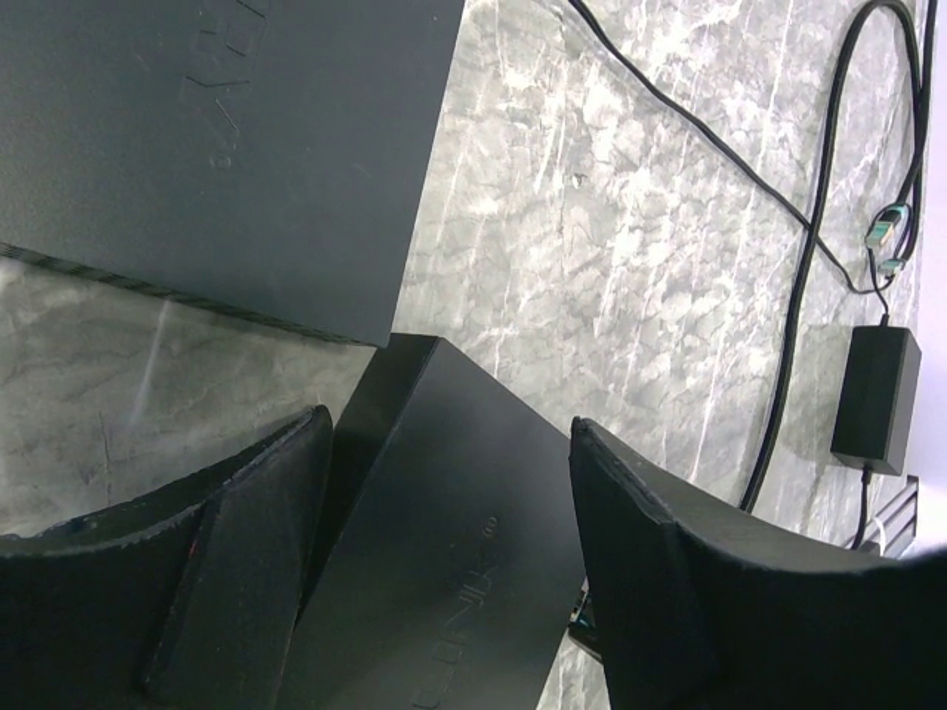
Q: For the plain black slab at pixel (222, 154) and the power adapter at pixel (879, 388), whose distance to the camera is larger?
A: the power adapter
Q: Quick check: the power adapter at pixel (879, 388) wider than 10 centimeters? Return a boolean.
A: false
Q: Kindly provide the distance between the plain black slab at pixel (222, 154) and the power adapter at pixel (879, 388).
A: 48.2 centimeters
